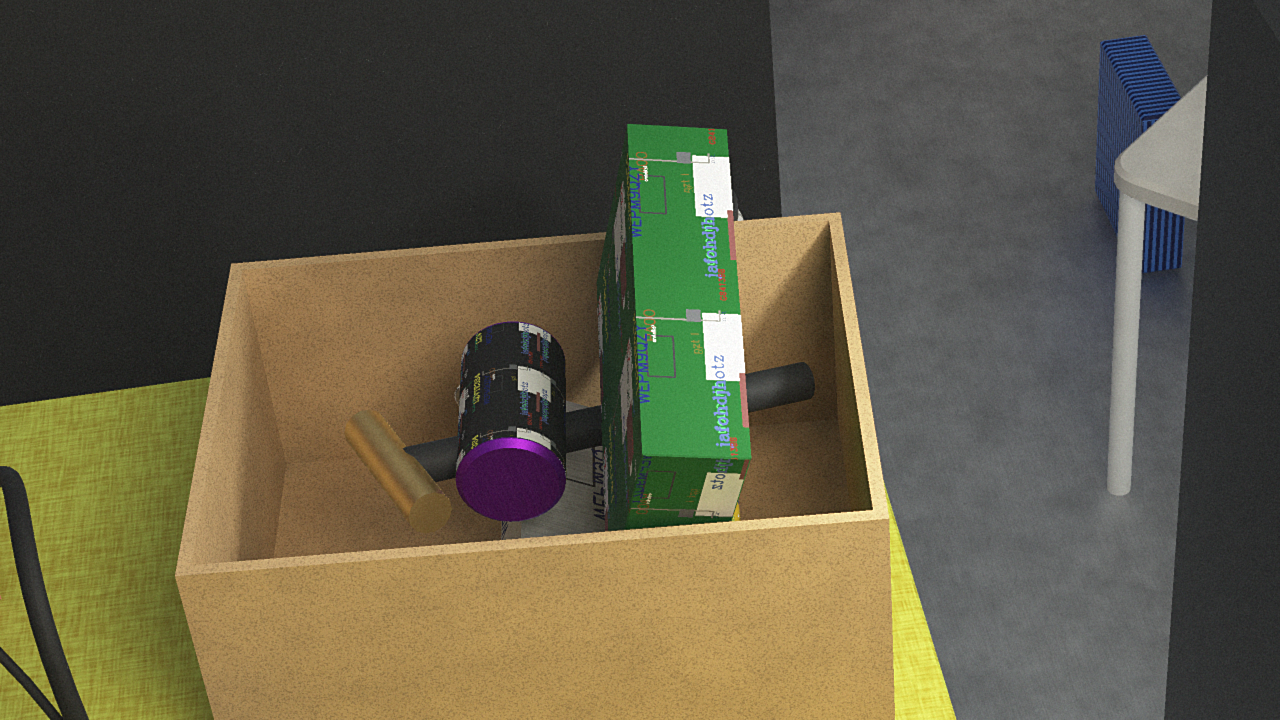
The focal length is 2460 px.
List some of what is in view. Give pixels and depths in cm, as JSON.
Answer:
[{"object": "can", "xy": [512, 422], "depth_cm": 145.9}]

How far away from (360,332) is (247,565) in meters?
0.30

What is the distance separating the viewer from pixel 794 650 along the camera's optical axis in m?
1.42

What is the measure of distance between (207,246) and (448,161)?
0.22 meters

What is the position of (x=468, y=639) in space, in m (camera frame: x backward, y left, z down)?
(-1.411, 0.098, 0.160)

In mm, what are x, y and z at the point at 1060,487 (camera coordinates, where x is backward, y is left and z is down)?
(-2951, -505, 153)

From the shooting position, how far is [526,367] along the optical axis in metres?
1.50

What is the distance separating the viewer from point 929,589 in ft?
9.29

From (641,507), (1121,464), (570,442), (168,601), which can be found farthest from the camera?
(1121,464)

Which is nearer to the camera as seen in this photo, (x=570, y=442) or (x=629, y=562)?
(x=629, y=562)

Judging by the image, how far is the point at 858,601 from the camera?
55.14 inches

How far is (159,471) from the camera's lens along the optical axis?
5.635 ft

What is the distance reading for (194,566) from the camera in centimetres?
138.0

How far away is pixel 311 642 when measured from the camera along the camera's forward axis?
1.41 meters

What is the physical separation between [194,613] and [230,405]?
7.05 inches

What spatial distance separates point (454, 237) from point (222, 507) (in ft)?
2.20

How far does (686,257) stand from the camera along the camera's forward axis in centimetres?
139.9

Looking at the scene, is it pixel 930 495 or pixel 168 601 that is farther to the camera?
pixel 930 495
